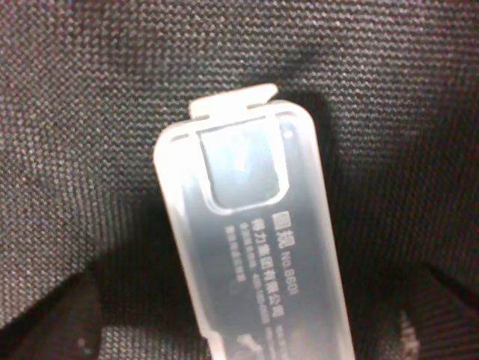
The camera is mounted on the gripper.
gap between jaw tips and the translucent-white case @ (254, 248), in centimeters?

Around 3.3 centimetres.

